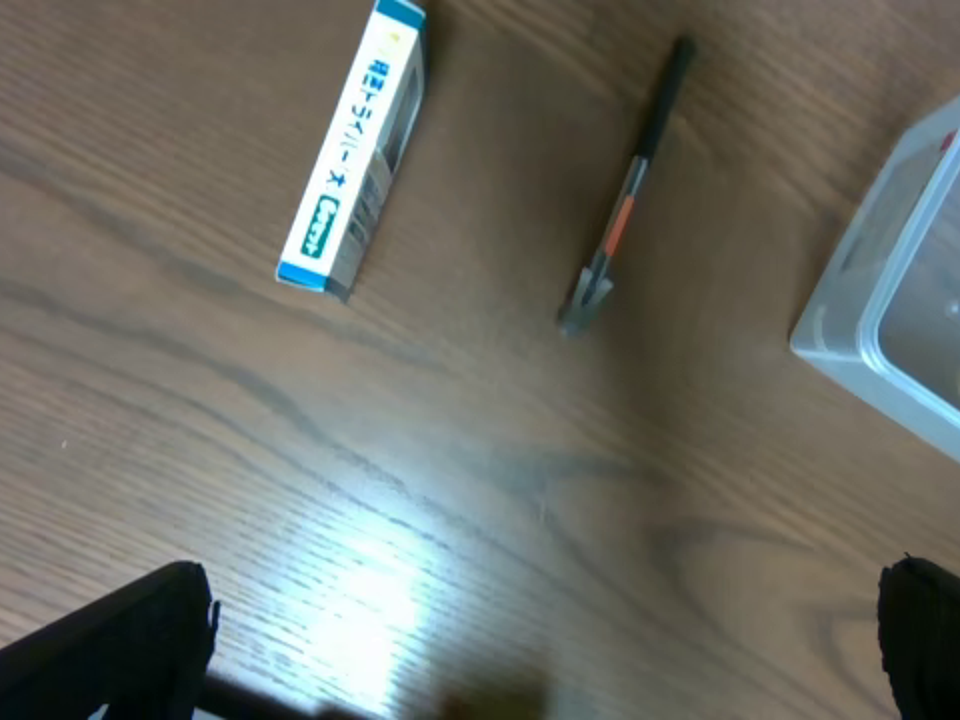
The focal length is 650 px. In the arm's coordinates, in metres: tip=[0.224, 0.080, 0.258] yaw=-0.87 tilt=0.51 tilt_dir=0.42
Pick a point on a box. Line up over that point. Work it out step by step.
Box: at (373, 121)
Going straight down, the gripper lands at: (486, 436)
Error right in the image ≈ -0.054 m
Error up in the image ≈ 0.144 m
Image right, in the arm's axes = (cos(yaw), sin(yaw)) = (cos(-0.87), sin(-0.87)) = (0.645, -0.764)
Image up, in the arm's axes = (-sin(yaw), cos(yaw)) = (0.764, 0.645)
Move = error right · image right + error up · image up = -0.054 · (0.645, -0.764) + 0.144 · (0.764, 0.645) = (0.075, 0.134) m
Target = tip + move = (0.224, 0.080) + (0.075, 0.134) = (0.299, 0.214) m
Length of the move = √(0.075² + 0.134²) = 0.154 m
Already lined up (within 0.02 m)? 0.154 ≥ 0.02, so no
